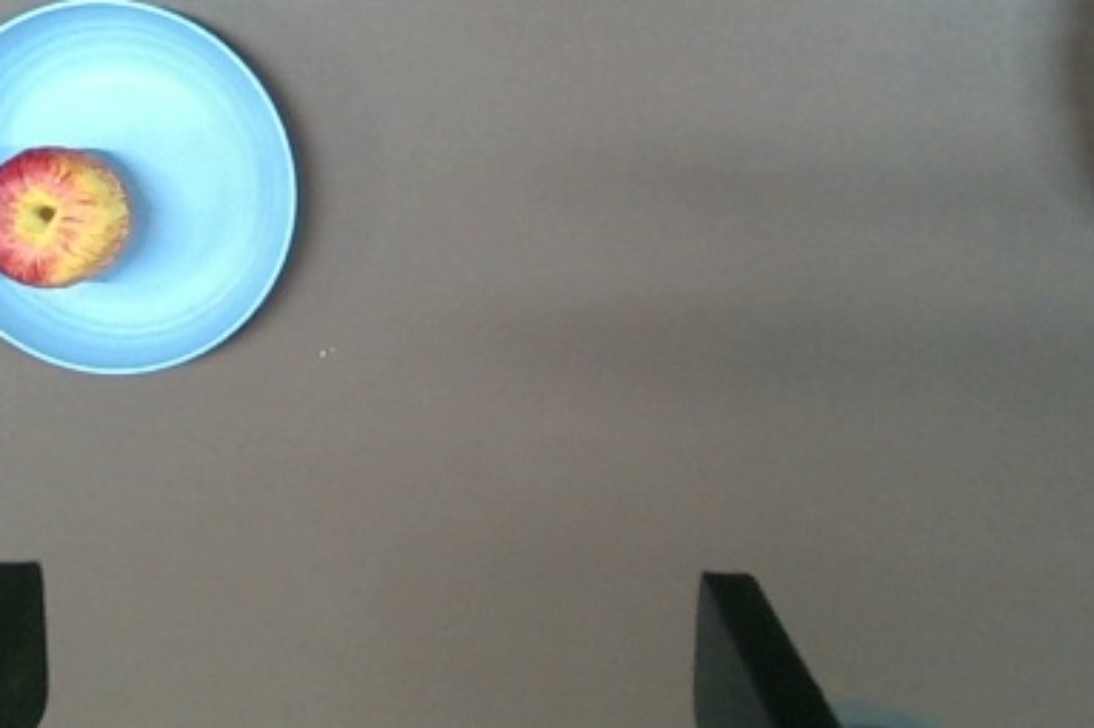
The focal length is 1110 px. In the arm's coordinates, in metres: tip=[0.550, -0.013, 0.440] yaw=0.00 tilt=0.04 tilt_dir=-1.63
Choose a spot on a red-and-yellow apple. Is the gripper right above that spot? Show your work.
Red-and-yellow apple: pixel (49, 212)
Where the gripper would land: (427, 229)
Offset right in the picture ≈ -0.185 m
Offset up in the picture ≈ 0.019 m
Picture right, in the arm's axes = (cos(yaw), sin(yaw)) = (cos(0.00), sin(0.00)) = (1.000, 0.000)
Picture up, in the arm's axes = (-sin(yaw), cos(yaw)) = (0.000, 1.000)
Move = offset right · picture right + offset up · picture up = -0.185 · (1.000, 0.000) + 0.019 · (0.000, 1.000) = (-0.185, 0.019) m
New position = tip + move = (0.550, -0.013) + (-0.185, 0.019) = (0.365, 0.006) m
Distance to move = √((-0.185)² + 0.019²) = 0.186 m
Lined up (within 0.02 m)? 0.186 ≥ 0.02, so no
